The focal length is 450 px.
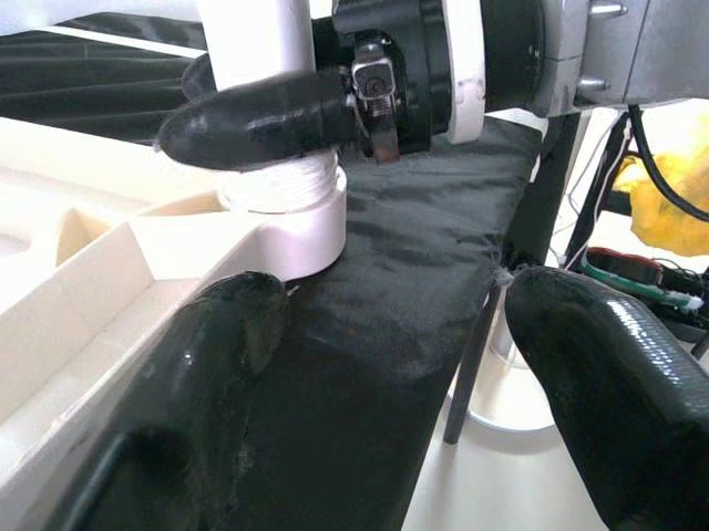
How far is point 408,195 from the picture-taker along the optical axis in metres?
0.27

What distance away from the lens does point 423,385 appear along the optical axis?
16.9 cm

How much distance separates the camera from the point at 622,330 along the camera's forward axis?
66 mm

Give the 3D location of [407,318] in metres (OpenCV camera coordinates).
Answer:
(0.020, 0.023, 0.193)

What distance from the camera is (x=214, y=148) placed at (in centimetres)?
13.5

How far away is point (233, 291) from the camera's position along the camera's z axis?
8.3 centimetres

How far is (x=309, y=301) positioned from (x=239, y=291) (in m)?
0.12

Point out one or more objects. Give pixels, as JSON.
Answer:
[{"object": "dark metal table leg", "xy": [470, 364]}]

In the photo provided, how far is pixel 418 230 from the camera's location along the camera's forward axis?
0.24m

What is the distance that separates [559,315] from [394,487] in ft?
0.30

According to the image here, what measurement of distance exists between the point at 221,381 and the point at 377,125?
0.326ft

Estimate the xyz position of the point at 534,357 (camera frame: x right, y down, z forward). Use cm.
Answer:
(3.4, 1.8, 8.7)

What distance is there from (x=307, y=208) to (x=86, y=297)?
88 mm

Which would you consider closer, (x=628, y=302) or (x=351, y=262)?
(x=628, y=302)

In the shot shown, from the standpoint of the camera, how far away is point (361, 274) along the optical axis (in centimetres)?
21.5

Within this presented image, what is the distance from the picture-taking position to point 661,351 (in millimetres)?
63

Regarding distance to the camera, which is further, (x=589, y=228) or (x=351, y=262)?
(x=589, y=228)

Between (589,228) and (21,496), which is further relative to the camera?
(589,228)
